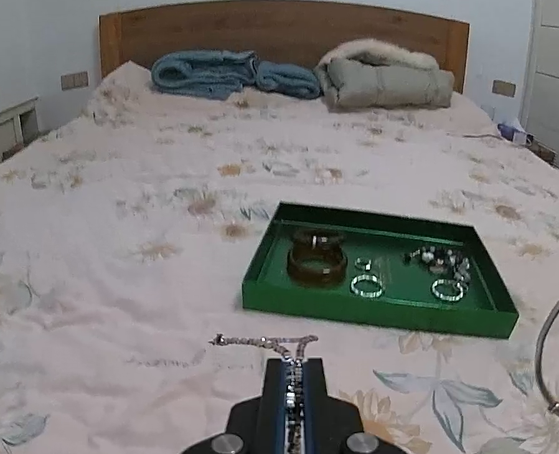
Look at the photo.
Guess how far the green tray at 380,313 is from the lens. 36.8 cm.
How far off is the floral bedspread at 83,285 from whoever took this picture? 43.0 cm.
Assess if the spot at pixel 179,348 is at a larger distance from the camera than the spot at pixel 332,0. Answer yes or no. No.
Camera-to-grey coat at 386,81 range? 134.0 cm.
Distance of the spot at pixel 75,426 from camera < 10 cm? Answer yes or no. No.
